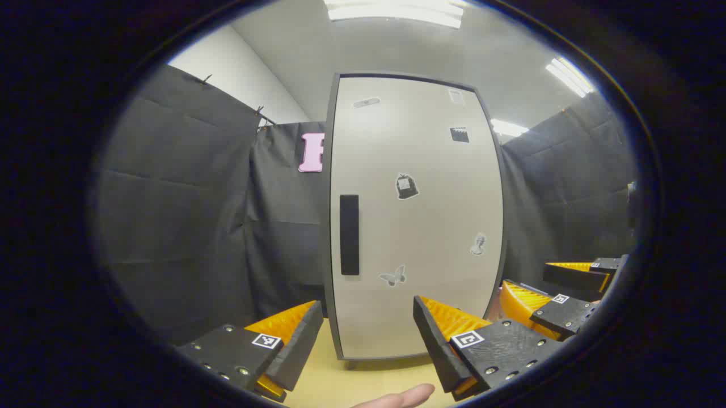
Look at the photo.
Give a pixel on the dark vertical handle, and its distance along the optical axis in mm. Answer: <349, 234>, 314 millimetres
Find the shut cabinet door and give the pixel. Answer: <417, 226>
